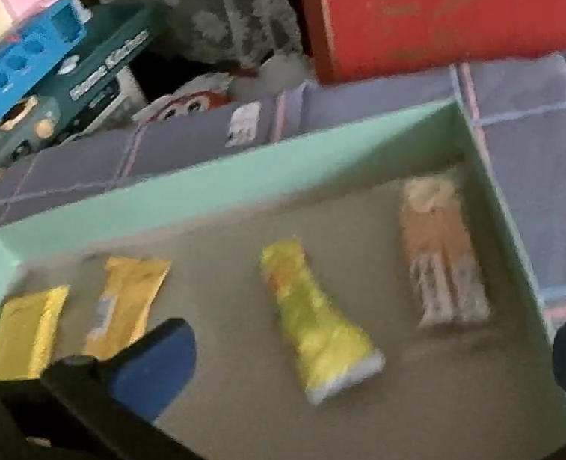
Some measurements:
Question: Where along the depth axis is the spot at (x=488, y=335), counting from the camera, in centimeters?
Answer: 27.4

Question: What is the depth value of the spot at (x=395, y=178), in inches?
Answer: 14.5

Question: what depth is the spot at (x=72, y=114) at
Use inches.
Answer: 33.7

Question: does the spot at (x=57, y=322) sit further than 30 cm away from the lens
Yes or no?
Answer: Yes

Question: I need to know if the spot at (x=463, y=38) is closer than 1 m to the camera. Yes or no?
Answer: Yes

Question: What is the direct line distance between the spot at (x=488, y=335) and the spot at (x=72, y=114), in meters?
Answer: 0.775

